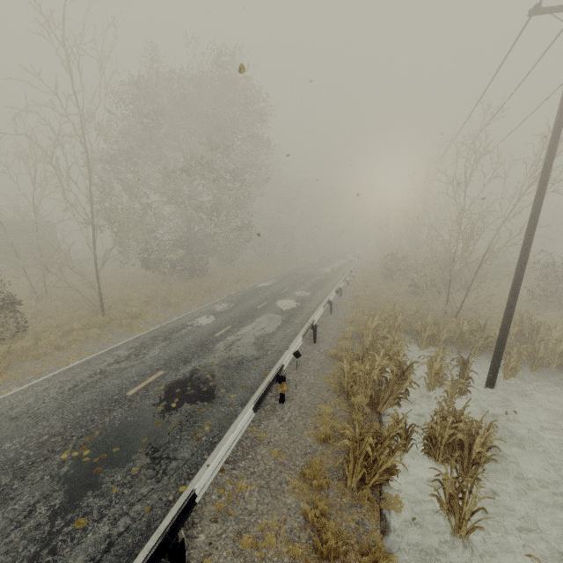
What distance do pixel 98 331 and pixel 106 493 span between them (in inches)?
376

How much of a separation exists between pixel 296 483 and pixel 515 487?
17.4 ft

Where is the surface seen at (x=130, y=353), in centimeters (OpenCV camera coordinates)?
(-619, 294, 1155)

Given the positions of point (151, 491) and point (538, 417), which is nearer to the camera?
point (151, 491)

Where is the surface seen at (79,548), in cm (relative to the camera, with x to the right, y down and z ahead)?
(-331, 438, 462)

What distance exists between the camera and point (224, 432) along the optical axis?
7371mm

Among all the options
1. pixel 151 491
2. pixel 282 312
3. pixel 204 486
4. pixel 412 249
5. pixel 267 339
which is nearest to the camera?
pixel 204 486

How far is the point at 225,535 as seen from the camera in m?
5.08

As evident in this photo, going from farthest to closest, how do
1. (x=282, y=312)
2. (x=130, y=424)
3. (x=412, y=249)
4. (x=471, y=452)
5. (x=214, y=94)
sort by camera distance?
(x=412, y=249)
(x=214, y=94)
(x=282, y=312)
(x=130, y=424)
(x=471, y=452)

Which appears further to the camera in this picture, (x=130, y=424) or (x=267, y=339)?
(x=267, y=339)

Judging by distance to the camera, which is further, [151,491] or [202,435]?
[202,435]

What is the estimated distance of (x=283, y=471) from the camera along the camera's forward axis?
645cm

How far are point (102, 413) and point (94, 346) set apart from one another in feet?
19.7

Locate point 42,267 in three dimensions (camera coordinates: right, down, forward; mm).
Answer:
(-16359, -934, 19281)

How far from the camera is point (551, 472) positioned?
281 inches

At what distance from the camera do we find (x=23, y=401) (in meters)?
8.32

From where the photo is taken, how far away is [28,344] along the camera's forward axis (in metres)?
11.5

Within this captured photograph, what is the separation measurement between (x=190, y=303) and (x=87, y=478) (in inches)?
557

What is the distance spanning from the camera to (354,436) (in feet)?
19.2

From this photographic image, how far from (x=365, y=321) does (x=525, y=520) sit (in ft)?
33.7

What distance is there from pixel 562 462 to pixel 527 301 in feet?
58.8

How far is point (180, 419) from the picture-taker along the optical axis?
7719mm

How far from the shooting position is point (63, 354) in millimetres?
11758
